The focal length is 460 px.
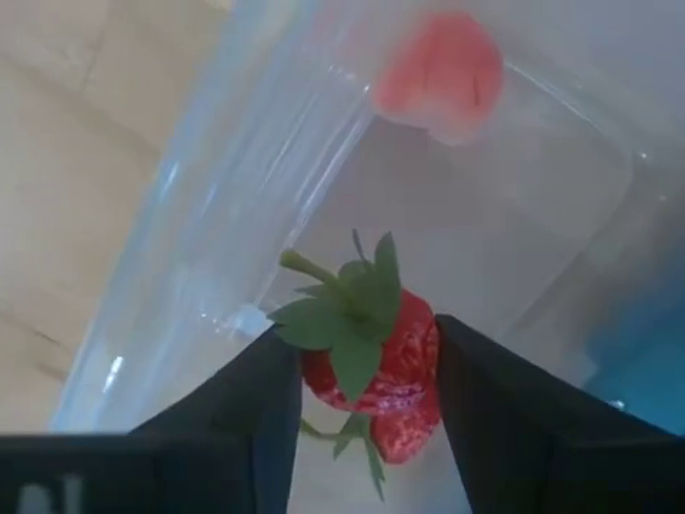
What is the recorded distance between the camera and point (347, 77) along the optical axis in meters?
0.137

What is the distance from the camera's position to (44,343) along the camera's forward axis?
0.606ft

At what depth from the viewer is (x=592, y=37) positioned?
127 millimetres

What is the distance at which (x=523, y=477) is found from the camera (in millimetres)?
63

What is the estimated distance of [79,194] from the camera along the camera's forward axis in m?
0.158

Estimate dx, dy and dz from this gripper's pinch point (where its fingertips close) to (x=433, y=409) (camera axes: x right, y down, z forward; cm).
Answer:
(1.2, 1.6, -0.2)

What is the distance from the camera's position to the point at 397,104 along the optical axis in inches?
5.43

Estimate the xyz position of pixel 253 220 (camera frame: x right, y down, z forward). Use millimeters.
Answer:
(-30, -12, 157)

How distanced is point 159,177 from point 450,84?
96 millimetres

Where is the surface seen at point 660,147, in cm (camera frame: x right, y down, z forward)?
(9.3, -3.2, 13.7)

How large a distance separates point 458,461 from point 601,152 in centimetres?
10.3

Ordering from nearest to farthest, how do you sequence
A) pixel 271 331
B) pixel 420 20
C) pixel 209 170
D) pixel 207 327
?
pixel 271 331 < pixel 420 20 < pixel 209 170 < pixel 207 327

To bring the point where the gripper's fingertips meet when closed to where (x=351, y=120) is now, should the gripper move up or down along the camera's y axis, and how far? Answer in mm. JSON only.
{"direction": "up", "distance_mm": 60}

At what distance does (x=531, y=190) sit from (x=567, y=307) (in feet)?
0.145

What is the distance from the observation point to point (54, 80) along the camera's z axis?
144 mm

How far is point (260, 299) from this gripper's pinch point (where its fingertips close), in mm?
70

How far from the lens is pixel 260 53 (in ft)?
0.446

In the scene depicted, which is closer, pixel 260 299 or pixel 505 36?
pixel 505 36

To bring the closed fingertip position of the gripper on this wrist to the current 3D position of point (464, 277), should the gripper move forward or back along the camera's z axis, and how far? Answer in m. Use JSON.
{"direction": "forward", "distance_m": 0.049}

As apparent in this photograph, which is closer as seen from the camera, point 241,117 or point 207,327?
point 241,117

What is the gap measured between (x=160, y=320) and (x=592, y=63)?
0.165 m

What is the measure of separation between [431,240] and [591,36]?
0.237ft

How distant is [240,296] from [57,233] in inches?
2.73

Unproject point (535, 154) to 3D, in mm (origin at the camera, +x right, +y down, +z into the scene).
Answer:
(58, -31, 141)

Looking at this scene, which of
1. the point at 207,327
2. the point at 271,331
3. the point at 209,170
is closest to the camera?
the point at 271,331

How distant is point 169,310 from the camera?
6.82 inches
